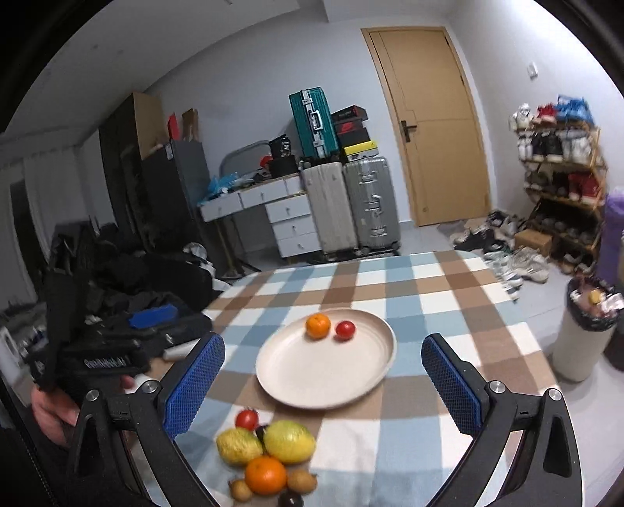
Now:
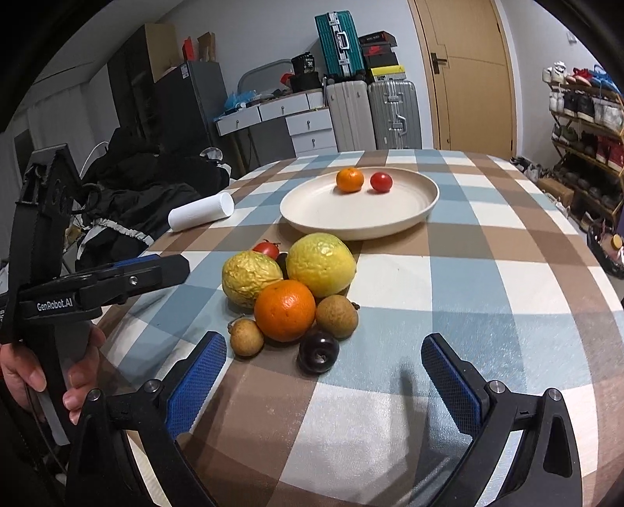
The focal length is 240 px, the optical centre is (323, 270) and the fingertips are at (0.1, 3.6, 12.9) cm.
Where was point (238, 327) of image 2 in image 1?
[235, 485]
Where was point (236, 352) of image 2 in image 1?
[235, 498]
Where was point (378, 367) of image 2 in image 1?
out of view
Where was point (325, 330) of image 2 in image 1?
[293, 492]
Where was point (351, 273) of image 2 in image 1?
[311, 450]
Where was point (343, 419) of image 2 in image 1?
out of view
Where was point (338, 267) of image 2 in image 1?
[300, 450]
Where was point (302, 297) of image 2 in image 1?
[275, 472]
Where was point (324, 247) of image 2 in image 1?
[290, 437]
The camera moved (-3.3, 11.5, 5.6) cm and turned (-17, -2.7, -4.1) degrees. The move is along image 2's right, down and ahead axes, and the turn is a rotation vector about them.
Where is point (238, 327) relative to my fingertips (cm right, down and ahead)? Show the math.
Match in image 1: (235, 485)
Lens distortion: too large to triangulate
Depth: about 15.4 cm
Right of the camera: about -5.8 cm
Down from the camera: about 3.9 cm
From the fingertips = (right, down, depth) - fingertips = (-5.8, 3.9, 15.4) - (0.1, 3.6, 12.9) = (-5.9, 0.3, 2.5) cm
Would closing now pinch that exact spot? no
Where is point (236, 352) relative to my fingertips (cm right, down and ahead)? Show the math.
Match in image 1: (235, 498)
Lens distortion: too large to triangulate
Depth: about 15.5 cm
Right of the camera: about -6.1 cm
Down from the camera: about 5.8 cm
From the fingertips = (right, down, depth) - fingertips = (-6.1, 5.8, 15.5) - (0.1, 3.6, 12.9) = (-6.2, 2.2, 2.6) cm
Would closing now pinch that exact spot? no
